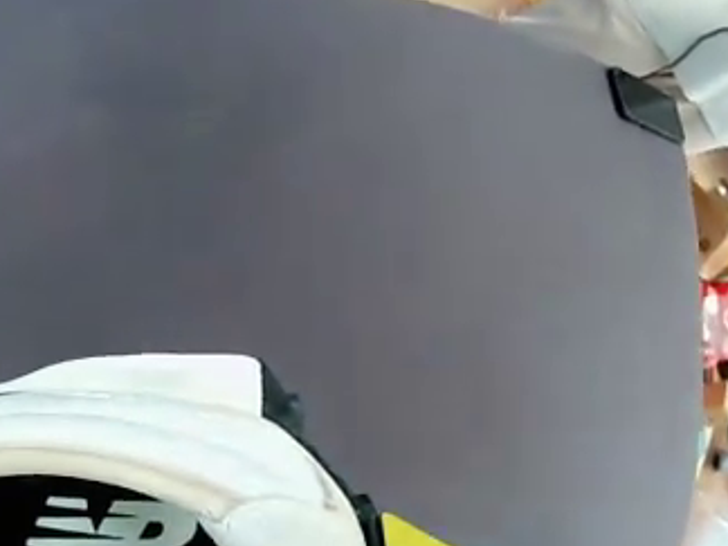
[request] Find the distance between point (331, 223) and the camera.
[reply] 363 millimetres
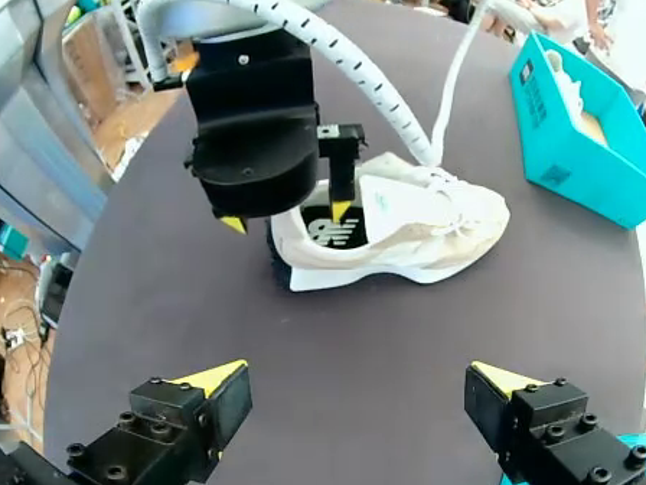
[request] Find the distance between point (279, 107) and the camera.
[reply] 155 millimetres
